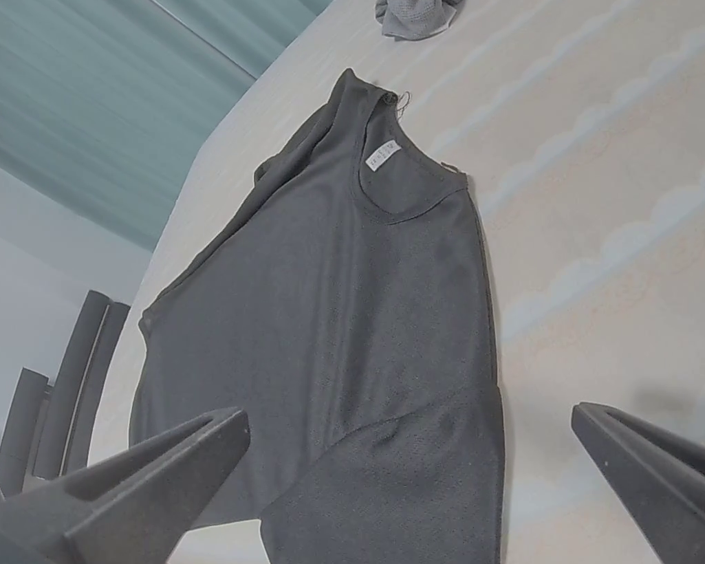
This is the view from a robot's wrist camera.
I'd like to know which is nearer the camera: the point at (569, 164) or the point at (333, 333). It's the point at (569, 164).
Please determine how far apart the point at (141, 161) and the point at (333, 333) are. Somewhere around 2.230 m.
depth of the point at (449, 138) 0.247 m or so.
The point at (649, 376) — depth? The point at (649, 376) sits about 0.106 m away.
